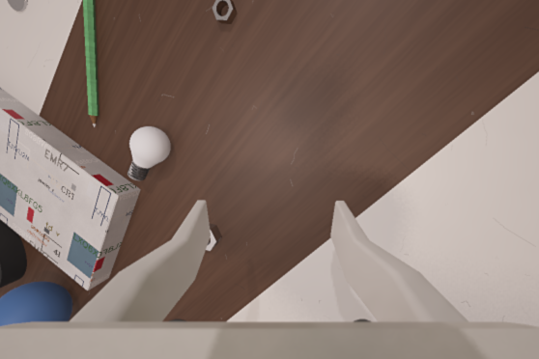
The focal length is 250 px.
finger-to-nut at (220,6) gap ... 14.6 centimetres.
sideways offset of the pencil at (90,39) from fingertips ... Left: 14.1 centimetres.
finger alignment to the ball at (32,305) ... Left: 23.7 centimetres / down: 14.8 centimetres.
